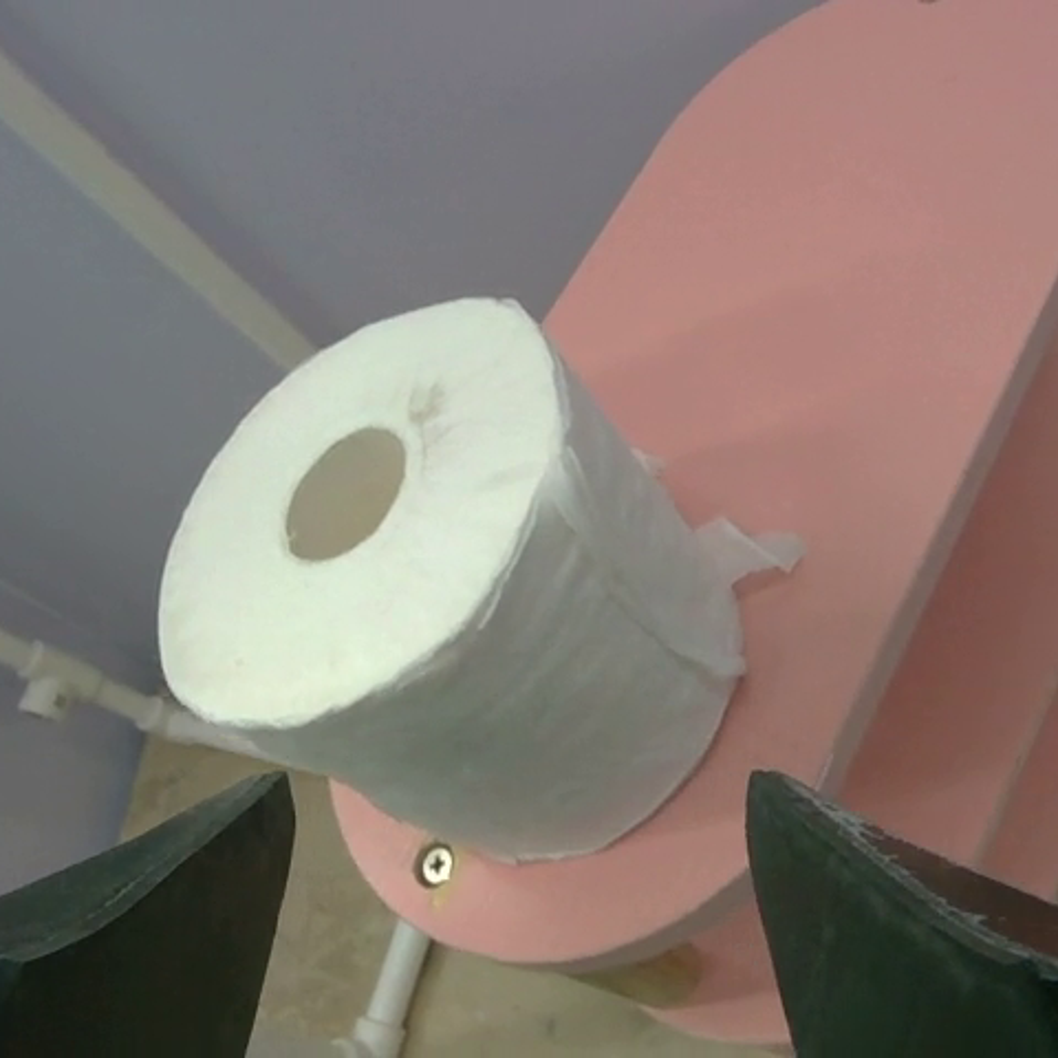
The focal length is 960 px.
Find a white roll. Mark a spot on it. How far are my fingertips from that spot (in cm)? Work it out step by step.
Where the fingertips would meet: at (517, 777), depth ≈ 14.6 cm
White roll: at (448, 605), depth ≈ 17.9 cm
Ahead = object depth − fingertip depth = 17.9 − 14.6 = 3.3 cm
Right of the fingertips ≈ -1.3 cm
Down from the fingertips ≈ -2.4 cm
Distance = √(ahead² + right² + down²) = √(3.3² + (-1.3)² + (-2.4)²) = 4.3 cm
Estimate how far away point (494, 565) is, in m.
0.18
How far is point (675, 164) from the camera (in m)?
0.39
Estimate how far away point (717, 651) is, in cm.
24.1
